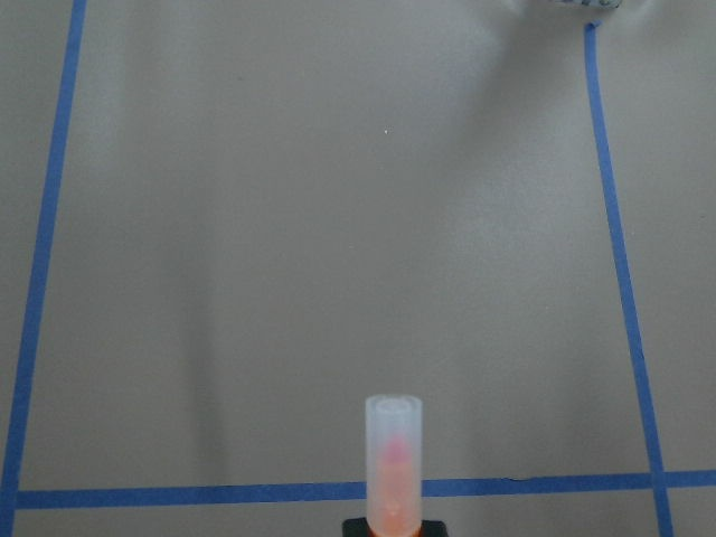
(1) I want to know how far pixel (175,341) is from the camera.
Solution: Depth: 0.332 m.
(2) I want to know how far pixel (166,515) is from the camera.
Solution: Depth: 0.306 m.
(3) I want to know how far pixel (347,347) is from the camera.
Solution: Depth: 0.343 m.
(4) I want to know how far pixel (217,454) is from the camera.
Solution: Depth: 0.318 m.
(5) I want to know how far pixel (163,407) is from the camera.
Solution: Depth: 0.321 m.
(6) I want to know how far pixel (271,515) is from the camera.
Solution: Depth: 0.312 m.
